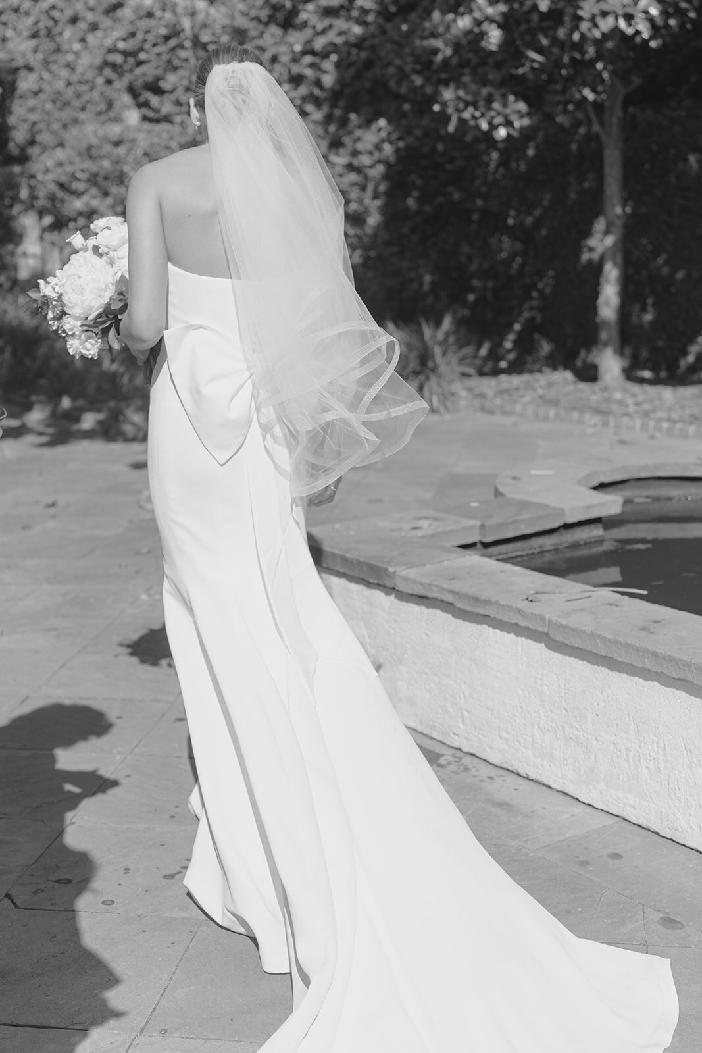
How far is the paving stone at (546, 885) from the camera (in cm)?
323.6
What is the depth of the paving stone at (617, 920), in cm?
304.1
